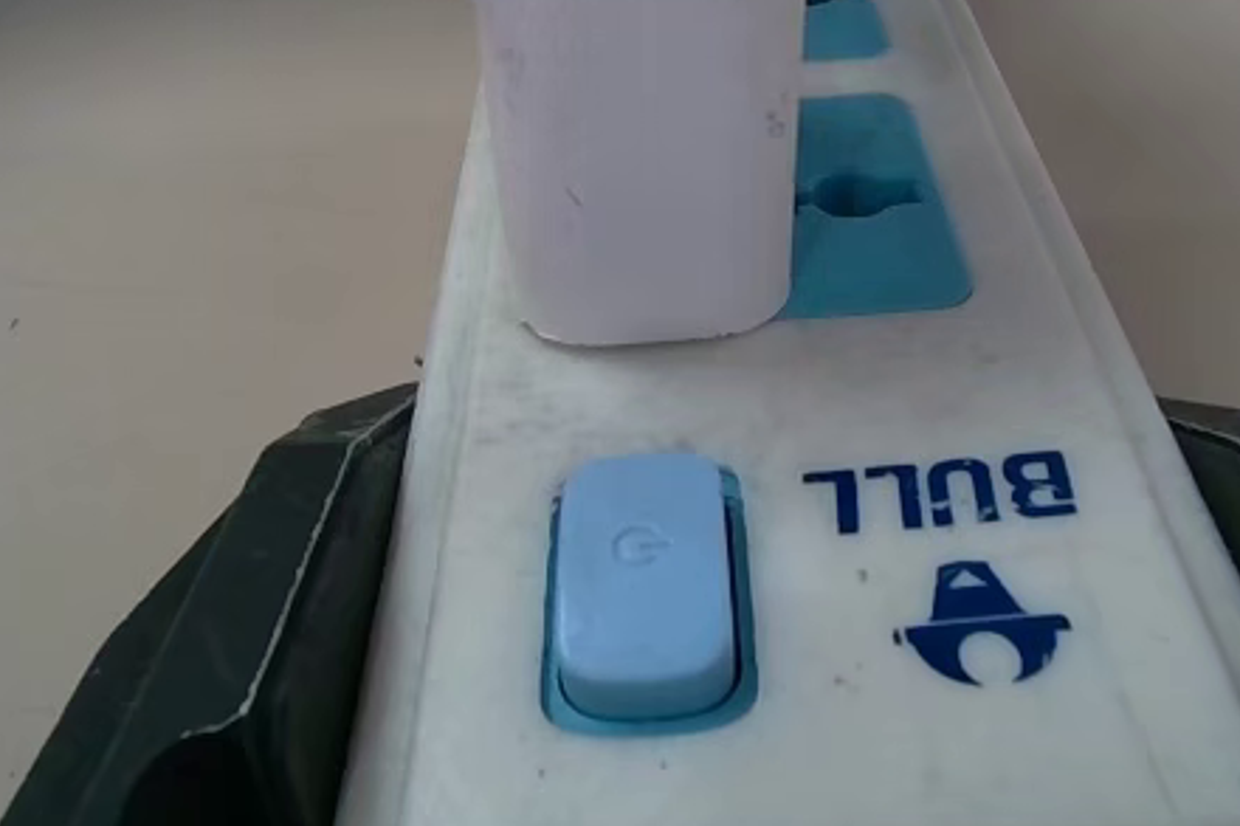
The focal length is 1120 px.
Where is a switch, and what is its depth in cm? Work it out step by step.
Location: (643, 570)
Endpoints: (645, 455), (645, 717)
Size in the image = 717 - 455 = 262 px
True size ≈ 1.7 cm
Distance from the camera = focal length × true size / size in the image = 1120 × 1.7 / 262 = 7.3 cm
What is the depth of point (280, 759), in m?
0.06
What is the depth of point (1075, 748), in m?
0.06
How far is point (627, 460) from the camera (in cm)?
7.4
